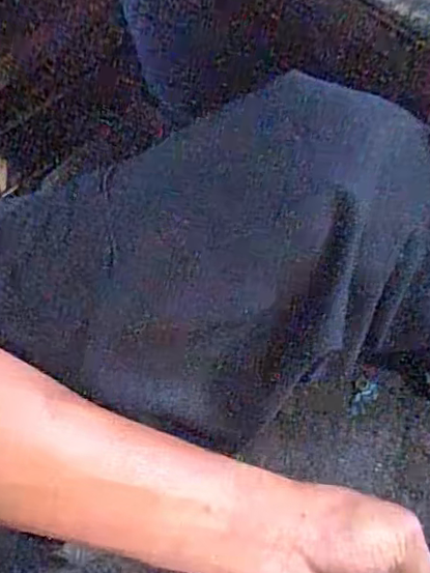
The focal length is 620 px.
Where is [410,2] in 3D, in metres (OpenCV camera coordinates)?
(0.123, -0.175, 0.401)

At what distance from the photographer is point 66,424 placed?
0.292m

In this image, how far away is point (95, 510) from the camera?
28.6cm

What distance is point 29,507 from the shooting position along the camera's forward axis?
28.3cm

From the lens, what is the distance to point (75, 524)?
28.8 cm

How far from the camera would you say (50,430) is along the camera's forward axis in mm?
288

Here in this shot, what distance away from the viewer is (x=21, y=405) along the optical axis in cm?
28.7

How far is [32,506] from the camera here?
0.283 meters

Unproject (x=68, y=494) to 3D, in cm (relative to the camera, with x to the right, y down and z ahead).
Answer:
(-6.7, 9.7, 28.5)

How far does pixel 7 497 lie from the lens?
0.921ft

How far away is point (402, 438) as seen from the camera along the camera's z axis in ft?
2.170

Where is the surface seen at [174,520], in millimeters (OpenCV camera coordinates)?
(-19, 113, 291)
